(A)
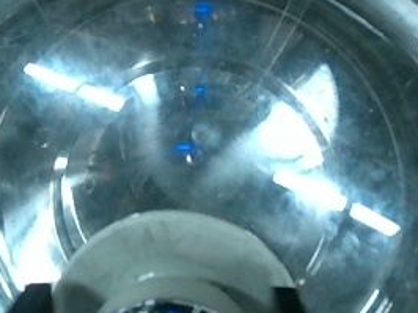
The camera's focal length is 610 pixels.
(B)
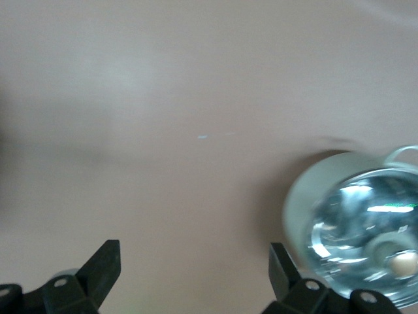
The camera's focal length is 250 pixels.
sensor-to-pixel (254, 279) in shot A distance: 16 cm
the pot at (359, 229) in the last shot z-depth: 42 cm
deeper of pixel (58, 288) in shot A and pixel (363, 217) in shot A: Pixel (363, 217) in shot A
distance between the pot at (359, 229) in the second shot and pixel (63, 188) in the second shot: 59 cm
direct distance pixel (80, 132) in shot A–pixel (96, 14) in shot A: 4 cm
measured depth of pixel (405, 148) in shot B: 49 cm
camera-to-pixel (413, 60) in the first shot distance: 19 cm
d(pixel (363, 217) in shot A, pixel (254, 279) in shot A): 7 cm
